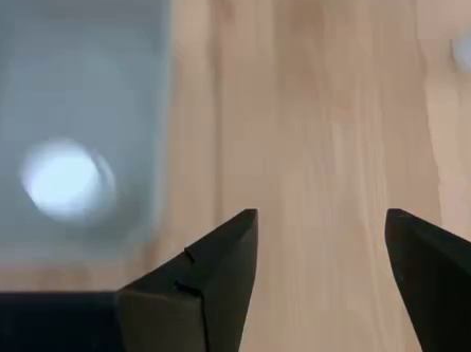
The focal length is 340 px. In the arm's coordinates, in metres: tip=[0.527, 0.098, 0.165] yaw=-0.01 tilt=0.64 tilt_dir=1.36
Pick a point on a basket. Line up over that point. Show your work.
Basket: pixel (54, 98)
Going straight down, the gripper lands at: (268, 241)
Gap right in the image ≈ -0.168 m
Gap up in the image ≈ 0.103 m
Image right, in the arm's axes = (cos(yaw), sin(yaw)) = (cos(-0.01), sin(-0.01)) = (1.000, -0.010)
Image up, in the arm's axes = (-sin(yaw), cos(yaw)) = (0.010, 1.000)
Move = gap right × image right + gap up × image up = -0.168 × (1.000, -0.010) + 0.103 × (0.010, 1.000) = (-0.167, 0.105) m
New position = tip + move = (0.527, 0.098) + (-0.167, 0.105) = (0.360, 0.203) m
Distance to move = √((-0.167)² + 0.105²) = 0.197 m
Lined up to begin with (within 0.02 m)? 0.197 ≥ 0.02, so no
